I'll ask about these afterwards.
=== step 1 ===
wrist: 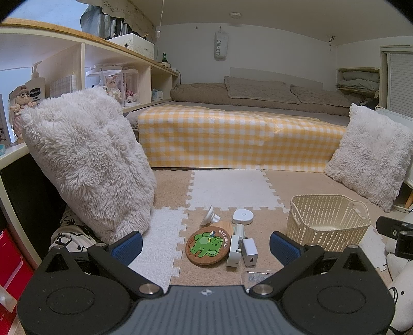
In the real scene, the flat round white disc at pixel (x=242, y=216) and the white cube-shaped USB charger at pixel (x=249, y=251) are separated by 5.8 inches, point to point.
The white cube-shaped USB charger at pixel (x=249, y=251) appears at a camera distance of 14.1 inches.
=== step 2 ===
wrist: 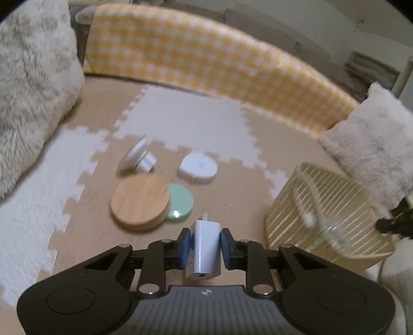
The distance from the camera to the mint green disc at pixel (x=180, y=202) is 8.9 inches.
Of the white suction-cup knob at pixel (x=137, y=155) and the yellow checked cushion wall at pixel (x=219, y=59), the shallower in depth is the white suction-cup knob.
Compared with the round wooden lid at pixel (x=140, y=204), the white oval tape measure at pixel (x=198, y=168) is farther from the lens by 3.2 inches.
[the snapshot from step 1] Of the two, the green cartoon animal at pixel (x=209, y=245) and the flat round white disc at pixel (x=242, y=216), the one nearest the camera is the green cartoon animal.
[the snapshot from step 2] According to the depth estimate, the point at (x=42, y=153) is 8.5 inches from the camera.
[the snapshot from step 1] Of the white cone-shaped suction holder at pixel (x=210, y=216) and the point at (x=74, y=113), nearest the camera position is the point at (x=74, y=113).
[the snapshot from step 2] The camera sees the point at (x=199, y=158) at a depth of 11.5 inches.
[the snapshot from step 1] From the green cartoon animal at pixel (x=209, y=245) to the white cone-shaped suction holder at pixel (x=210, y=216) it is 3.5 inches.
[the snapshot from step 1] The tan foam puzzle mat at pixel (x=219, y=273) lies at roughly 13.9 inches from the camera.
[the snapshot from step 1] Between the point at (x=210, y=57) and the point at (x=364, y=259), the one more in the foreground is the point at (x=364, y=259).
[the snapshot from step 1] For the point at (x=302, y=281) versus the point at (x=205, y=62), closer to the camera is the point at (x=302, y=281).
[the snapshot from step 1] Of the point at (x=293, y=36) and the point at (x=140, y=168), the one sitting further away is the point at (x=293, y=36).
